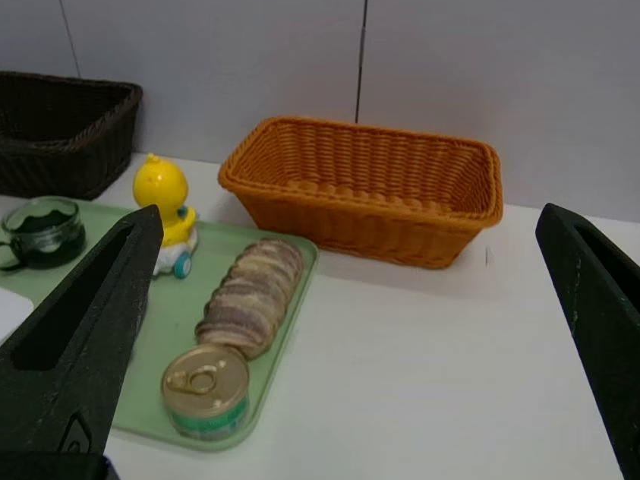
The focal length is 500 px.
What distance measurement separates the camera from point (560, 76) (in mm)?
560

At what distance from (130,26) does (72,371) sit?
67.3cm

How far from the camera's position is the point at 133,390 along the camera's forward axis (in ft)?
1.290

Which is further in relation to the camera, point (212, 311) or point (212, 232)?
point (212, 232)

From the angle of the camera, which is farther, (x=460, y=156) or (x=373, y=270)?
(x=460, y=156)

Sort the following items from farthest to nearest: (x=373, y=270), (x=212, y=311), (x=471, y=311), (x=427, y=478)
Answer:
(x=373, y=270)
(x=471, y=311)
(x=212, y=311)
(x=427, y=478)

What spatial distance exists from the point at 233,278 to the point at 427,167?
31.0 centimetres

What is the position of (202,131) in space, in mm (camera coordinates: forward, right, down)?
(706, -169, -156)

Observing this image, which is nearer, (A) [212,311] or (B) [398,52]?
(A) [212,311]

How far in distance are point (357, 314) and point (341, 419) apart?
0.396 ft

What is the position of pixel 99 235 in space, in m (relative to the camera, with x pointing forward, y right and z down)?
(0.565, -0.256, -0.005)

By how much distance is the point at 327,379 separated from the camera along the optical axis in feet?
1.361

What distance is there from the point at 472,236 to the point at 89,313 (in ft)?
1.435

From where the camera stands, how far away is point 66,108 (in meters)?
0.708

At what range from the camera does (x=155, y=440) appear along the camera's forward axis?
360mm

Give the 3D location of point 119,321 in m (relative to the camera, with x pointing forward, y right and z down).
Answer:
(0.097, -0.040, 0.016)

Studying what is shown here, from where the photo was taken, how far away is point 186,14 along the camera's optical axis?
0.615m

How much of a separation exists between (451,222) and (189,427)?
11.30 inches

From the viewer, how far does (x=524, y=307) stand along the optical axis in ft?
1.644

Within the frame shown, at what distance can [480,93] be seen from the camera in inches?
23.20

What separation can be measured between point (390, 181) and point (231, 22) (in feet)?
0.924

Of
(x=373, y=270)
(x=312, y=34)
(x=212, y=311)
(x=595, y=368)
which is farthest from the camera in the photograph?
(x=312, y=34)

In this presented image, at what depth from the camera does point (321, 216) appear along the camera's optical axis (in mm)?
514
